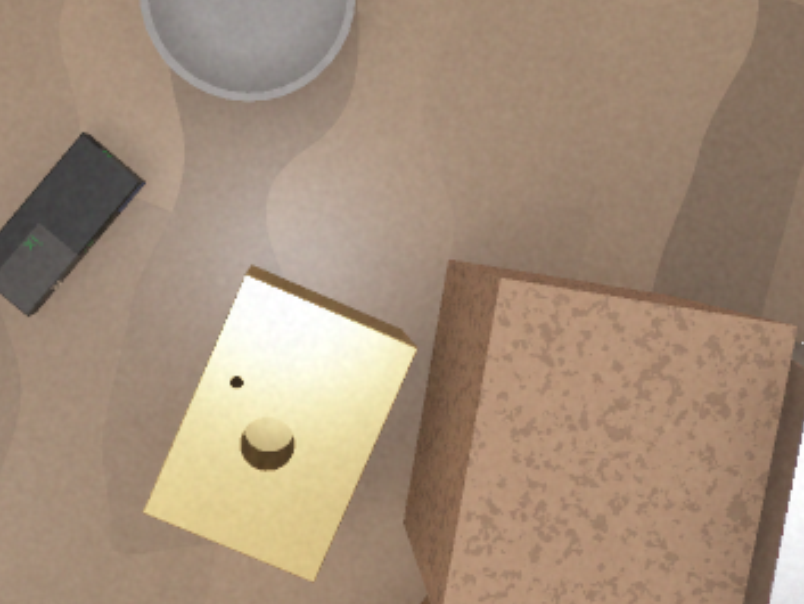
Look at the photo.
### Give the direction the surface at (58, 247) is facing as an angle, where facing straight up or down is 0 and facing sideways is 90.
0°.

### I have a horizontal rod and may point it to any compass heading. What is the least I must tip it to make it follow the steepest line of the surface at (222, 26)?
0°.

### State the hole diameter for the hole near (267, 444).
0.018 metres.

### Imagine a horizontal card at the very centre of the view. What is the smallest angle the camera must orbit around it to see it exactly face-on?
9°.

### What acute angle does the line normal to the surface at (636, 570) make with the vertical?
0°.

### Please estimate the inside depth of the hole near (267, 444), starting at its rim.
0.026 metres.

